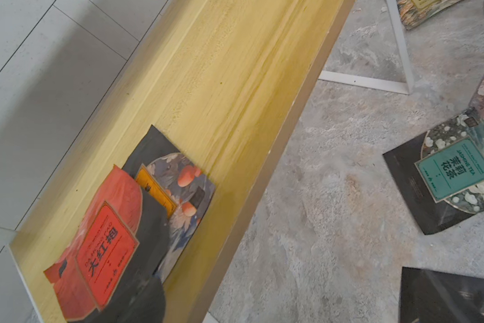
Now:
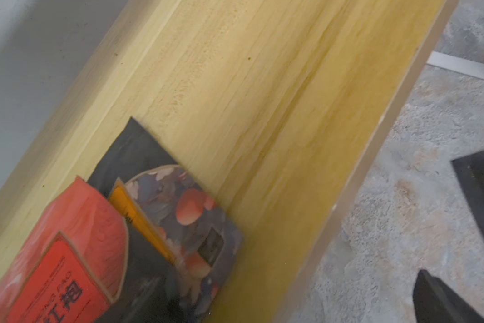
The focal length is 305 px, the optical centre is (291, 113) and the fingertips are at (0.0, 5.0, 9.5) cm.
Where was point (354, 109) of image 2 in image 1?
[279, 100]
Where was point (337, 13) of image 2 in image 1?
[271, 51]
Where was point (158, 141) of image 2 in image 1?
[167, 139]
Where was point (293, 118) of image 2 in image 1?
[247, 112]
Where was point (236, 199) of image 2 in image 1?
[213, 166]
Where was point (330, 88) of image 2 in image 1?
[267, 92]
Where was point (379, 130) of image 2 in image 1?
[292, 109]
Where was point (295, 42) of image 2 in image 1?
[248, 70]
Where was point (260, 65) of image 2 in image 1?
[228, 86]
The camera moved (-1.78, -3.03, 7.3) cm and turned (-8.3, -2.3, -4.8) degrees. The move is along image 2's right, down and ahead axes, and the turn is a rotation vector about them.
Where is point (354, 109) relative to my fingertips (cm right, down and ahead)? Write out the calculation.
In image 1: (279, 100)
Lens distortion: small
Corrected for the turn = (279, 100) rotated by (8.3, 2.3, 4.8) degrees = (294, 55)
Parallax in x = 294 − 354 = -60 px
Pixels from centre = 294 − 291 = 3 px
Depth = (focal length × move right − pixels from centre × move ahead) ÷ parallax = (305 × (-1.78) − 3 × 7.3) ÷ (-60) = (-542.9 − 21.9) ÷ (-60) = -564.8 ÷ (-60) = 9.4 cm
Right of the camera = (x − centre x) × depth ÷ focal length = (354 − 291) × 9.4 ÷ 305 = 1.9 cm
Down from the camera = (y − centre y) × depth ÷ focal length = (109 − 113) × 9.4 ÷ 305 = -0.1 cm
From the fingertips = (right, down, depth) − fingertips = (1.9, -0.1, 9.4) − (0.0, 5.0, 9.5) = (1.9, -5.1, -0.1) cm
Would the fingertips close on that exact spot? no
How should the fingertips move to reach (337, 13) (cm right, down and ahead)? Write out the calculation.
In image 1: (271, 51)
Lens distortion: small
Corrected for the turn = (271, 51) rotated by (8.3, 2.3, 4.8) degrees = (290, 2)
Parallax in x = 290 − 337 = -47 px
Pixels from centre = 290 − 291 = -1 px
Depth = (focal length × move right − pixels from centre × move ahead) ÷ parallax = (305 × (-1.78) − (-1) × 7.3) ÷ (-47) = (-542.9 − (-7.3)) ÷ (-47) = -535.6 ÷ (-47) = 11.4 cm
Right of the camera ≈ 1.7 cm
Down from the camera ≈ -3.5 cm
From the fingertips = (right, down, depth) − fingertips = (1.7, -3.5, 11.4) − (0.0, 5.0, 9.5) = (1.7, -8.5, 1.9) cm
Would the fingertips close on that exact spot? no
